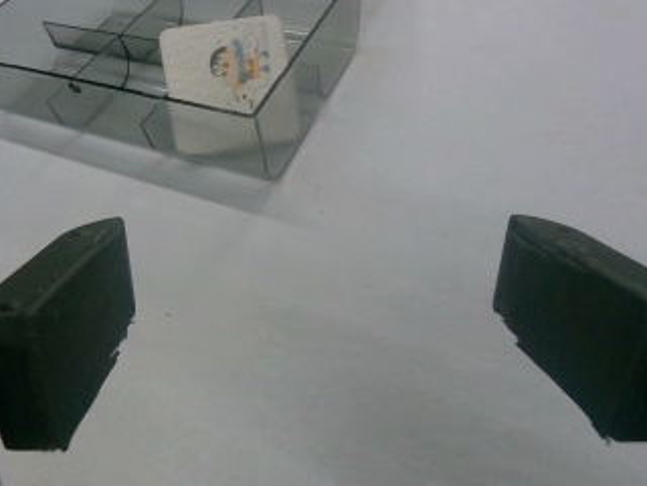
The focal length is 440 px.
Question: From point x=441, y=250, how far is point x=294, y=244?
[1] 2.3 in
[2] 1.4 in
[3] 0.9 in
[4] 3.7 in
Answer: 1

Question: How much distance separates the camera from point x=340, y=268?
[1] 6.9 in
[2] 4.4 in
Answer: 1

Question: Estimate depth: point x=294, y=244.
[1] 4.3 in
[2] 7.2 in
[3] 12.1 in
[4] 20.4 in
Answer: 2

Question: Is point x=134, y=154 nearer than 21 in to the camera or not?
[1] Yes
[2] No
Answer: 1

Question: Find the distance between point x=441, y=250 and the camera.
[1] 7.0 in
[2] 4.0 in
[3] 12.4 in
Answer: 1

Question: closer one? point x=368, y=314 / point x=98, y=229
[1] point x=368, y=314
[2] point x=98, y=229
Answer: 2

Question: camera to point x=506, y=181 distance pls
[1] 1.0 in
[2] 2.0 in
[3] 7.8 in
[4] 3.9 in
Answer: 3

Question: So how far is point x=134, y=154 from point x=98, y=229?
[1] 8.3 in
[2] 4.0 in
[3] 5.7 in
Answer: 3

